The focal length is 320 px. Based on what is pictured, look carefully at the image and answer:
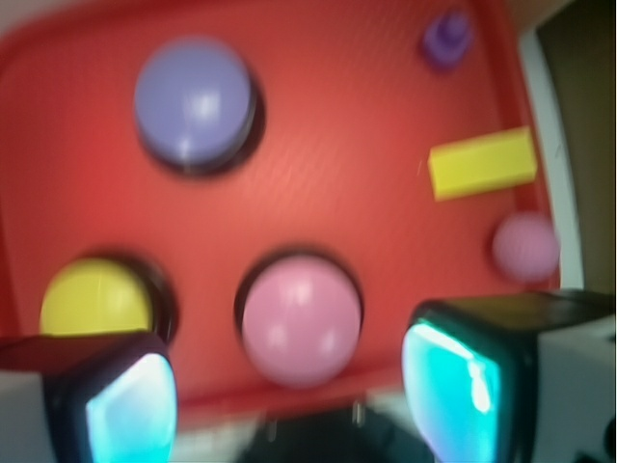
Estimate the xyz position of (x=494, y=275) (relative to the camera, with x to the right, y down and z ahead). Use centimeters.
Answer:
(15.3, 3.0, 23.5)

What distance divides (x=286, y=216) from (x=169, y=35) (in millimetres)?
161

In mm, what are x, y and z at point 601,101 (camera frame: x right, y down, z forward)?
(216, -94, 195)

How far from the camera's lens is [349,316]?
0.665ft

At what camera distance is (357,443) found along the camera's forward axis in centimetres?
22.7

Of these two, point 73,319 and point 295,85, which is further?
point 295,85

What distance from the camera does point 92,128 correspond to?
0.22m

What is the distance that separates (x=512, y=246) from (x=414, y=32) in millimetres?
175

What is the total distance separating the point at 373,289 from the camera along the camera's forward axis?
0.758ft

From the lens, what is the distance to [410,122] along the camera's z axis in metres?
0.23

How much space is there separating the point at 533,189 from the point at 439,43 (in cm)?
12.4

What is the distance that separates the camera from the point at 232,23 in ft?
0.75

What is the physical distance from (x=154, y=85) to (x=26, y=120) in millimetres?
117

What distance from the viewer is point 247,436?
0.23 m

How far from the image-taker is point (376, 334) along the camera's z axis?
23.1 centimetres

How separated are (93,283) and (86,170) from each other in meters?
0.09

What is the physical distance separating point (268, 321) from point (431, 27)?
0.23 metres

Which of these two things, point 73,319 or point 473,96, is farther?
point 473,96

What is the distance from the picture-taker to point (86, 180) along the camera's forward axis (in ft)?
0.73

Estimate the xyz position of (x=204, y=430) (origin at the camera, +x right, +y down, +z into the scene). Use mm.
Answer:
(-65, 143, 226)
